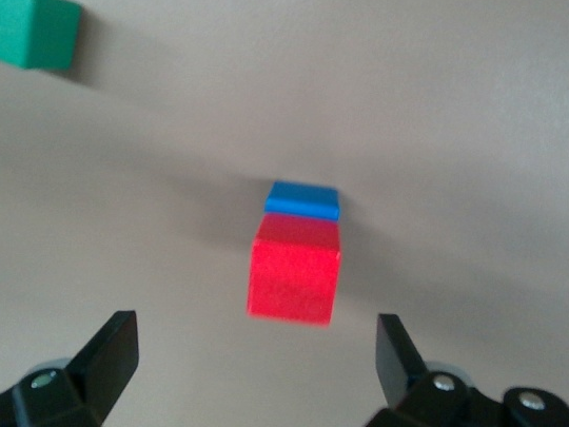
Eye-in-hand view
How far ahead along the tool axis is the red block at (294, 275) from the TCP? No need to be exact.
=> 7cm.
Is the pointing axis of your fingers within 3.2cm of the red block at (294, 275)? (yes/no)
=> Yes.
Is 7cm more than the distance from the fingertips to the blue block at (302, 200)? (yes/no)
=> No.
How far away from the viewer does the green cube sit? No need to be exact.
=> 25cm.
Looking at this frame, should the TCP go left to align with the green cube? (yes/no)
=> Yes.
